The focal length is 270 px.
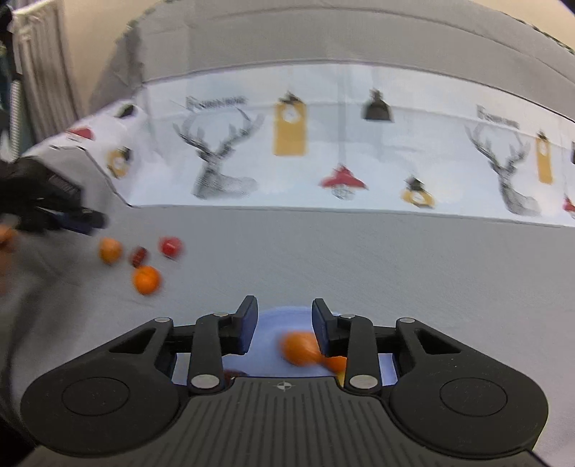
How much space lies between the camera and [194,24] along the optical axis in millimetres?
427

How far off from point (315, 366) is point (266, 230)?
0.727ft

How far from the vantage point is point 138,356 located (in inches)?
2.49

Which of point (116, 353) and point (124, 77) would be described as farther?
point (124, 77)

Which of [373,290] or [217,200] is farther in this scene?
[217,200]

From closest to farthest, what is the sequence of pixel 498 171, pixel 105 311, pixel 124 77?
1. pixel 105 311
2. pixel 498 171
3. pixel 124 77

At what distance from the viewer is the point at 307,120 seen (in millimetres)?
480

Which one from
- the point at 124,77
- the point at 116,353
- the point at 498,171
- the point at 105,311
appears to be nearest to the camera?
the point at 116,353

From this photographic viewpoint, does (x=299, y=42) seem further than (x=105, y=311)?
Yes

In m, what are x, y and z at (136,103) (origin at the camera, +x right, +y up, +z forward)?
(-0.363, 0.334, 0.519)

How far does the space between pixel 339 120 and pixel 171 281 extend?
1.326ft

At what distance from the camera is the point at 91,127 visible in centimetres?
42.8

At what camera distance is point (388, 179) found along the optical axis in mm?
458

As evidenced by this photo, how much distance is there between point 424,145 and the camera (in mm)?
448

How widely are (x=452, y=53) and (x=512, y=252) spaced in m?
0.419

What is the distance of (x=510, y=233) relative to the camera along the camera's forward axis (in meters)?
0.357

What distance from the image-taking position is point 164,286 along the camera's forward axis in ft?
1.077

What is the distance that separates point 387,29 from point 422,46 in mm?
80

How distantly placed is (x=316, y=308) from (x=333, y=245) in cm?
24.8

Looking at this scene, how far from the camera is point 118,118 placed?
0.487 m

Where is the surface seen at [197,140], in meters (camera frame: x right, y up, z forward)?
(-0.189, 0.212, 0.526)

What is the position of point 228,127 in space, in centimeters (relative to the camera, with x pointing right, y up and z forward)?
(-11.8, 23.2, 51.1)

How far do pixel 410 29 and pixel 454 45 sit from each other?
104 millimetres
